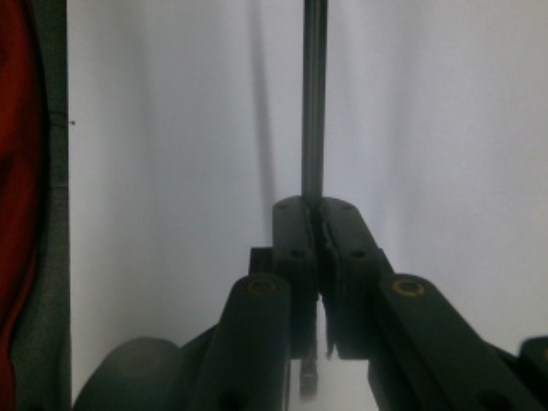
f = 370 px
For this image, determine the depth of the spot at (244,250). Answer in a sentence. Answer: The spot at (244,250) is at a depth of 16.4 cm.
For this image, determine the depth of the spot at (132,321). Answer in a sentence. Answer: The spot at (132,321) is at a depth of 16.5 cm.
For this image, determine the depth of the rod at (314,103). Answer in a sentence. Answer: The rod at (314,103) is at a depth of 8.7 cm.
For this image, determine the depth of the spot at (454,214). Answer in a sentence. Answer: The spot at (454,214) is at a depth of 15.9 cm.
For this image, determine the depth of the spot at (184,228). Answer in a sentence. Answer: The spot at (184,228) is at a depth of 16.5 cm.
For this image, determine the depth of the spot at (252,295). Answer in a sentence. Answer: The spot at (252,295) is at a depth of 6.8 cm.
